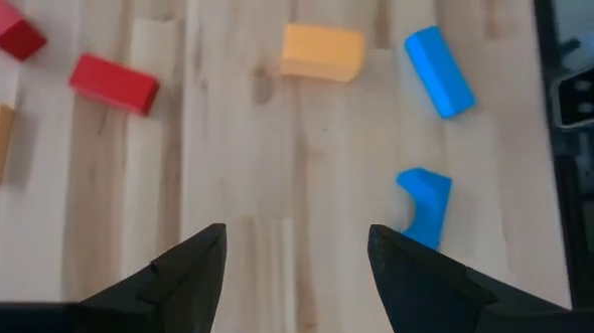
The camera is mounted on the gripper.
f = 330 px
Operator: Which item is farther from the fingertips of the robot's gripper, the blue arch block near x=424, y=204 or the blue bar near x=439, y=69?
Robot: The blue bar.
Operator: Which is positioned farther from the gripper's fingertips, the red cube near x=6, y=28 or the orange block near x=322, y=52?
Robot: The red cube.
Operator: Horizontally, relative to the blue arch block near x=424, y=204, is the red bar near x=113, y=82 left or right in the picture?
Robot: Left.
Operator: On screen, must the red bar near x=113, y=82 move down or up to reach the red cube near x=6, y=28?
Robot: Up.
